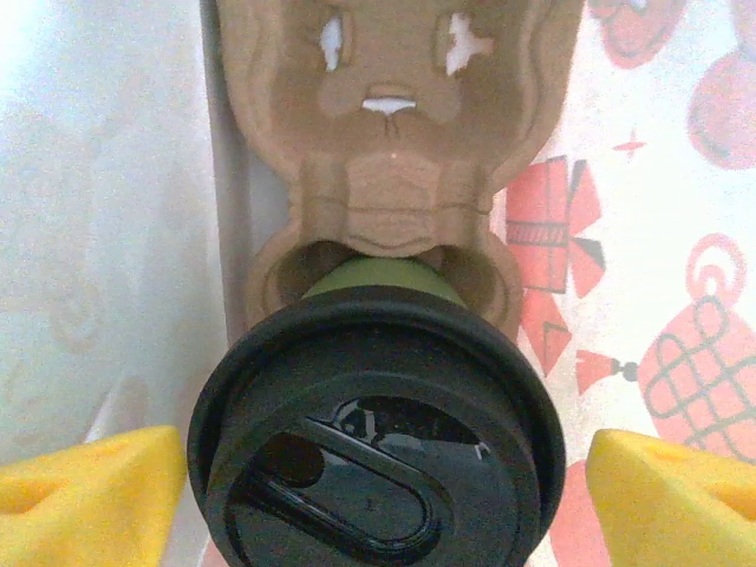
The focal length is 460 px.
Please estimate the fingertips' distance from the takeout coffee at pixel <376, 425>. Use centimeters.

About 2.2 cm.

